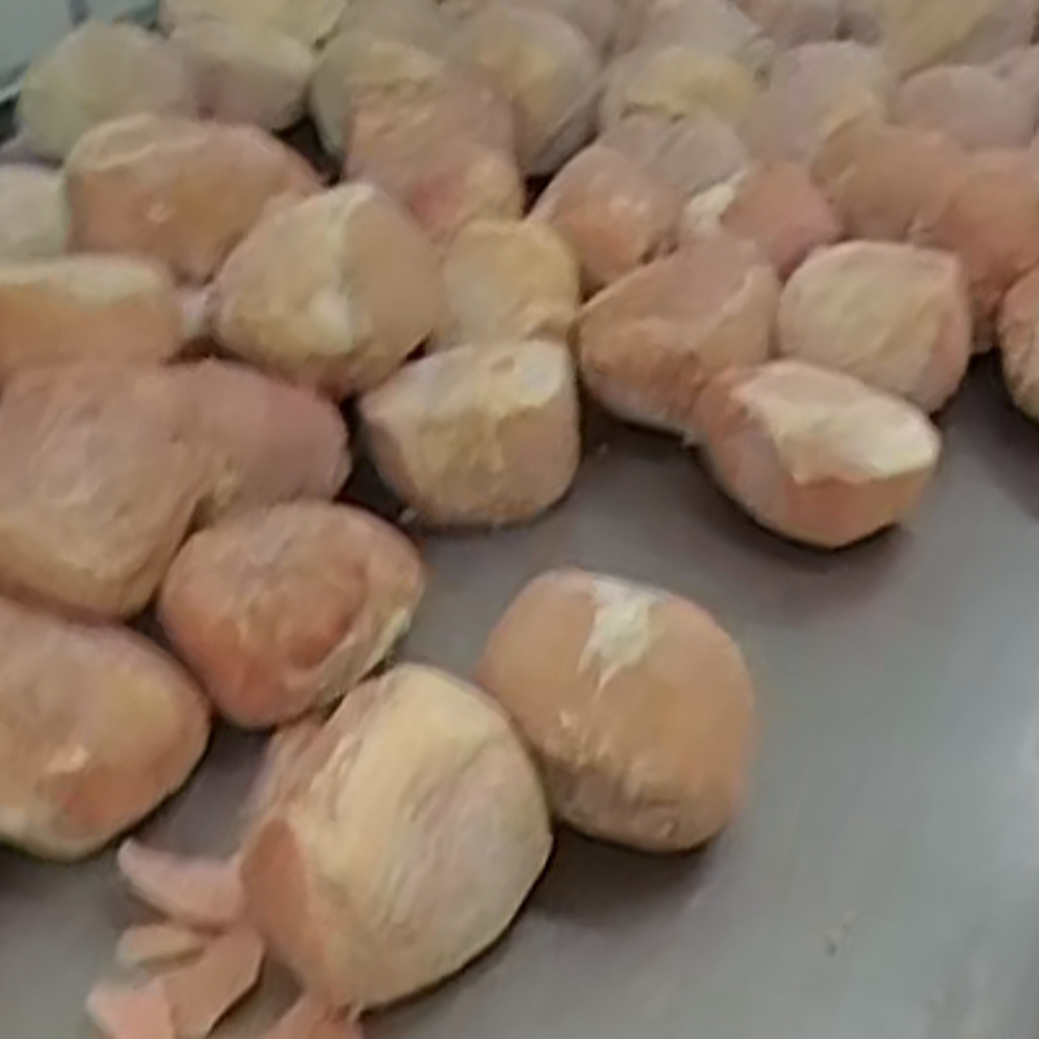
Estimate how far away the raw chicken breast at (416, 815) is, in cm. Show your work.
Opposite edges: (504, 712), (295, 978)
Physical size ≈ 14.3 cm
Apparent size = √((504 − 295)² + (978 − 712)²) = 338 px
Focal length ≈ 1580 px
Distance from the camera = focal length × physical size / apparent size = 1580 × 14.3 / 338 = 66.8 cm
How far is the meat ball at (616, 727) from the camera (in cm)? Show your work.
Opposite edges: (616, 575), (616, 842)
Physical size ≈ 12.2 cm
Apparent size = 842 − 575 = 267 px
Distance from the camera = focal length × physical size / apparent size = 1580 × 12.2 / 267 = 72.2 cm
